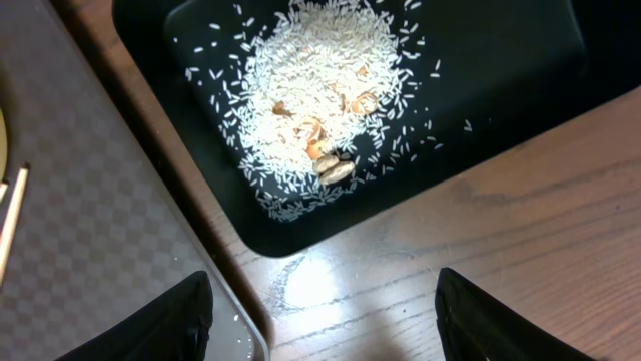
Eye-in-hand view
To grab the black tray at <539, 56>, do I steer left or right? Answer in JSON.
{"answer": "right"}
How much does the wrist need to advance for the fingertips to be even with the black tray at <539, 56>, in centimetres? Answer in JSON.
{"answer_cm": 16.2}
